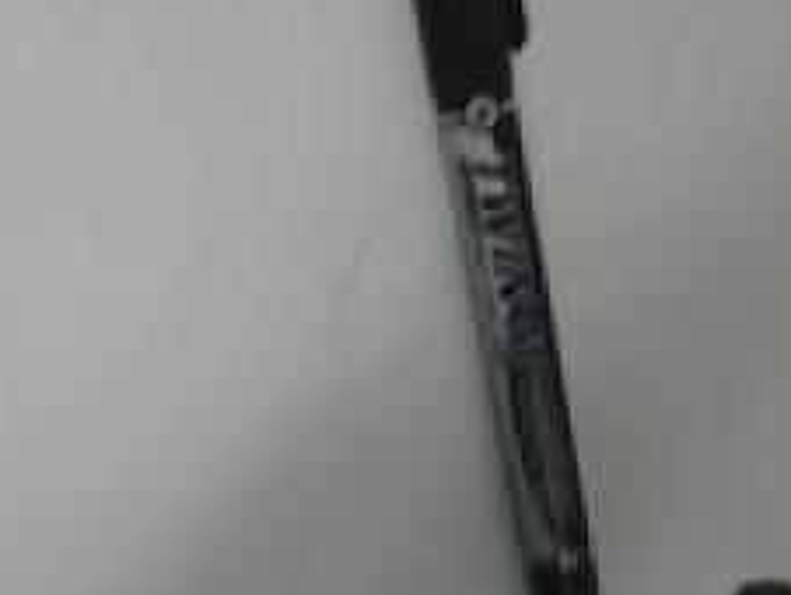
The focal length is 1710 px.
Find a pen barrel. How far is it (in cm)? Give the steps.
Pixel: (488, 169)
Endpoints: (476, 111), (559, 569)
Apparent span = √((559 − 476)² + (569 − 111)²) = 465 px
Real span ≈ 6.5 cm
Depth = focal length × real span / apparent span = 1710 × 6.5 / 465 = 23.9 cm
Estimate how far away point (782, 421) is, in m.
0.247
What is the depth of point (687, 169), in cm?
23.7
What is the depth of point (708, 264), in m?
0.240
